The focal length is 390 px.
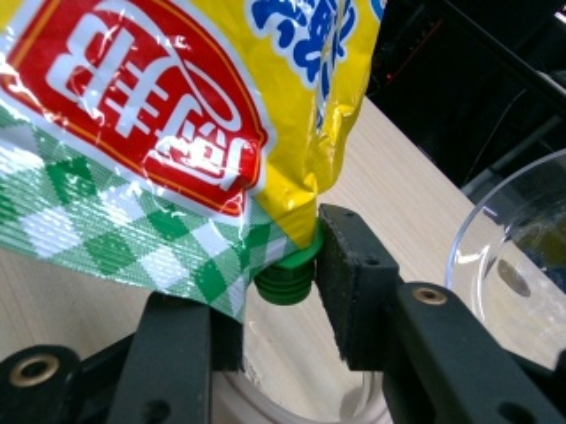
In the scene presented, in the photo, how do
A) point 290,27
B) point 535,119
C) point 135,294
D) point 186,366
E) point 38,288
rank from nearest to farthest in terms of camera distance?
1. point 186,366
2. point 290,27
3. point 38,288
4. point 135,294
5. point 535,119

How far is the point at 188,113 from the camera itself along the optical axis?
3.00 inches

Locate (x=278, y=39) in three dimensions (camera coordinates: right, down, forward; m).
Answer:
(-0.001, -0.037, 0.082)

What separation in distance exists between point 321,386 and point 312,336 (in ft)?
0.097

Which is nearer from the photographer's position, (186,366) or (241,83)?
(186,366)

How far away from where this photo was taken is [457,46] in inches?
70.85

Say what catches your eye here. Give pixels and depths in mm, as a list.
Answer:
- small green spout [285,276]: 96 mm

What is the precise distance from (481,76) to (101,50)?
1.951 metres

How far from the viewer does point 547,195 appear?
13.3 cm

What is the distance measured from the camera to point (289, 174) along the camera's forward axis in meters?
0.084

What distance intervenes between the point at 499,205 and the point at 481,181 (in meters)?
1.628

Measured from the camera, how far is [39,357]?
2.24 inches

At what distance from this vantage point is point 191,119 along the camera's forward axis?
78mm

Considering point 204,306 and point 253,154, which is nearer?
point 204,306

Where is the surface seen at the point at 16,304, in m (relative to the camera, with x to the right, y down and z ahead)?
(-0.119, 0.041, 0.160)

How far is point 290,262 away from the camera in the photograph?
94mm

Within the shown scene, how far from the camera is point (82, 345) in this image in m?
0.164

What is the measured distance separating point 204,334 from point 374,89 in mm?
2194
